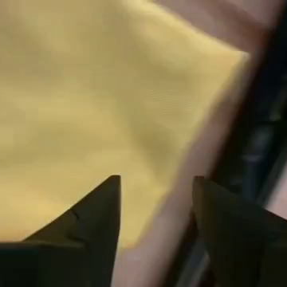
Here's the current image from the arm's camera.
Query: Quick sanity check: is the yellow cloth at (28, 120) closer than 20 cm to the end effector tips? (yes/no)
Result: yes
